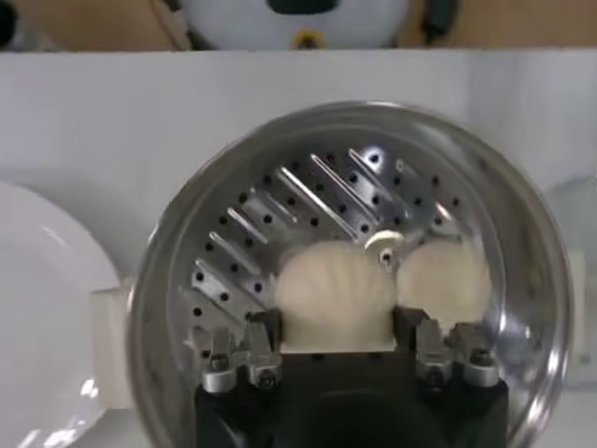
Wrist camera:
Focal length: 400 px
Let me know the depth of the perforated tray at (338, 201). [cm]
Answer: 31.8 cm
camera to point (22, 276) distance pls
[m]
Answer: 0.448 m
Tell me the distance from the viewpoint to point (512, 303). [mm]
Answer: 319 mm
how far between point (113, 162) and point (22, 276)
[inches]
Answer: 6.1 in
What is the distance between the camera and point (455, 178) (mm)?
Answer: 320 mm
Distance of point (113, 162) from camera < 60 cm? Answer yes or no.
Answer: yes
